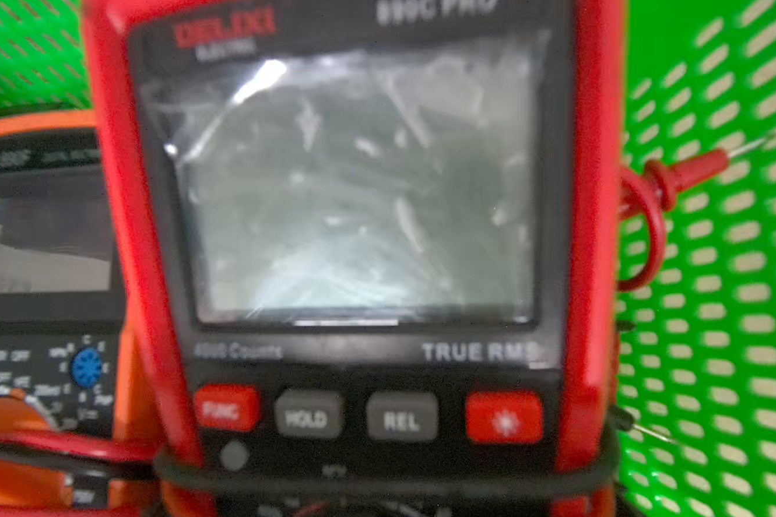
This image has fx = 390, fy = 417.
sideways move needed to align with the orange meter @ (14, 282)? The off-center distance of the orange meter @ (14, 282) from the gripper centerline is 102 mm to the left.
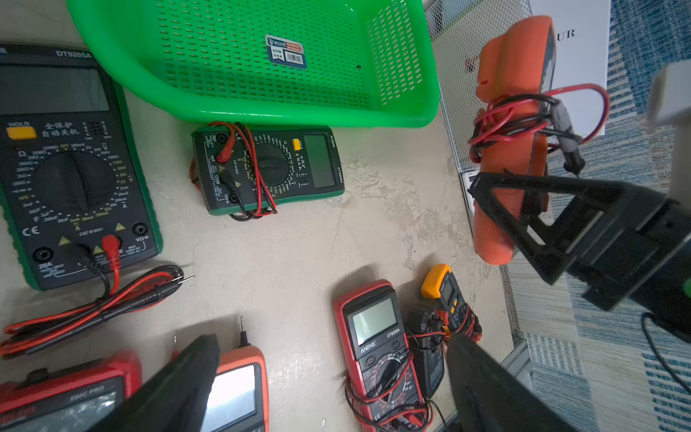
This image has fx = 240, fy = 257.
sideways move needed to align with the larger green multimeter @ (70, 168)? The off-center distance of the larger green multimeter @ (70, 168) from the gripper centerline is 195 mm to the left.
